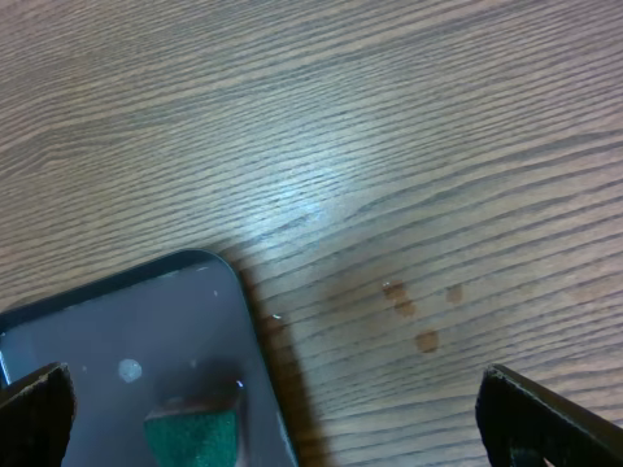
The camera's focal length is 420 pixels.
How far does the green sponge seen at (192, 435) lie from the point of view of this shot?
224 millimetres
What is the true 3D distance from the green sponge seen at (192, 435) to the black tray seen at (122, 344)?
71 millimetres
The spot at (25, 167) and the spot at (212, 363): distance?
176 millimetres
